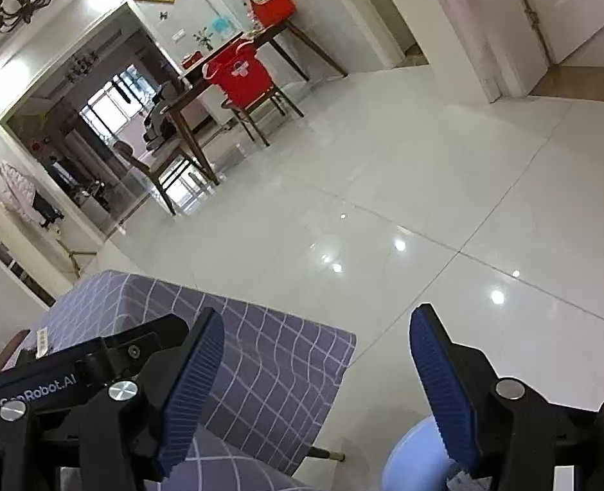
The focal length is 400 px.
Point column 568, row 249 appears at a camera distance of 0.8 m.
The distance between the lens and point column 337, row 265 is 1.4 m.
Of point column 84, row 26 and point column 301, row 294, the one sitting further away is point column 84, row 26.
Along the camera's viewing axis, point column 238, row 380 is 0.4 m out.
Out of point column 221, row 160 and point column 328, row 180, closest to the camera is point column 328, row 180.
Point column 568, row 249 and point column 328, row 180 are 1.3 m apart.
